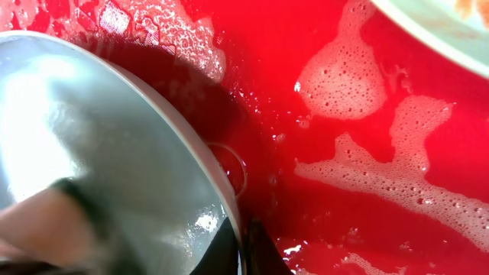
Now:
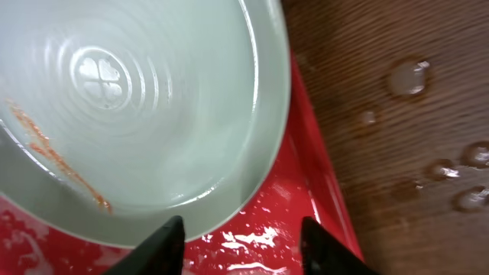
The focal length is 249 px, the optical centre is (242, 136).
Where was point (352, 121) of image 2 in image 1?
out of view
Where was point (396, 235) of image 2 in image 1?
out of view
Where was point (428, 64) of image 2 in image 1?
out of view
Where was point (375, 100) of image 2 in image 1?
out of view
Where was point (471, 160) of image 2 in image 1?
out of view
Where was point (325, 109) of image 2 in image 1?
out of view
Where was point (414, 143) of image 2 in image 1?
out of view
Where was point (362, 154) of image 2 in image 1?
out of view
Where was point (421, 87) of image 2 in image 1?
out of view
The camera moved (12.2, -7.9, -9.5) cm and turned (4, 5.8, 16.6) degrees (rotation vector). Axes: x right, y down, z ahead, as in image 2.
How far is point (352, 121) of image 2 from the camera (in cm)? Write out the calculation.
Same point in image 1: out of view, so can't triangulate
Estimated depth ≈ 11.8 cm
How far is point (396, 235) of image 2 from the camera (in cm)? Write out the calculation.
Same point in image 1: out of view, so can't triangulate
Estimated depth ≈ 13.0 cm
